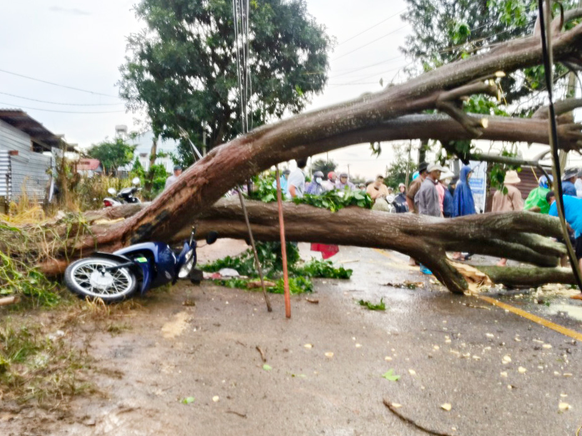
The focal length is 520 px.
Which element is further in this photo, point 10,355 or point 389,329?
point 389,329

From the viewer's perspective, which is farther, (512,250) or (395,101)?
(512,250)

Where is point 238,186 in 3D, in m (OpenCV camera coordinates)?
(-0.64, -0.38, 6.36)

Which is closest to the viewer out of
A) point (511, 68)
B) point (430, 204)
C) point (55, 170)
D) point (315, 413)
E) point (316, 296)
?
point (315, 413)

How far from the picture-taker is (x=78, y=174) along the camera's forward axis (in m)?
15.0

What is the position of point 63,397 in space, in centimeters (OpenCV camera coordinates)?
(-144, 114, 329)

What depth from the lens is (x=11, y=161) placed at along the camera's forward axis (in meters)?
18.4

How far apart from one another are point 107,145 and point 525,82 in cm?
4976

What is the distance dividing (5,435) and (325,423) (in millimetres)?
1825

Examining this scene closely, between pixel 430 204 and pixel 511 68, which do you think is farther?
pixel 430 204

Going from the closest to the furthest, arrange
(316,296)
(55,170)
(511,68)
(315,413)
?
1. (315,413)
2. (511,68)
3. (316,296)
4. (55,170)

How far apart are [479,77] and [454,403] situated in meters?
3.32

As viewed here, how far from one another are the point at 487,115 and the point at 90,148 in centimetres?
4556

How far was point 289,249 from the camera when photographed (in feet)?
27.2

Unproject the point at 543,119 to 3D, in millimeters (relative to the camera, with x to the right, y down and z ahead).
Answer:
(2747, -1073, 5653)

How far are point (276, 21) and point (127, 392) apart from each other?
2124 cm

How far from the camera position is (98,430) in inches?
117

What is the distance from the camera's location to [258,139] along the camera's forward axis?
596 centimetres

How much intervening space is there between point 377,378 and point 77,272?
3518 millimetres

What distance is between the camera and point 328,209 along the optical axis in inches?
279

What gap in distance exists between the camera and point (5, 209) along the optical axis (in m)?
9.15

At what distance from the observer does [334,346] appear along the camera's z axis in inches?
190

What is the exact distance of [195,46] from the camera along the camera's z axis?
2258 cm
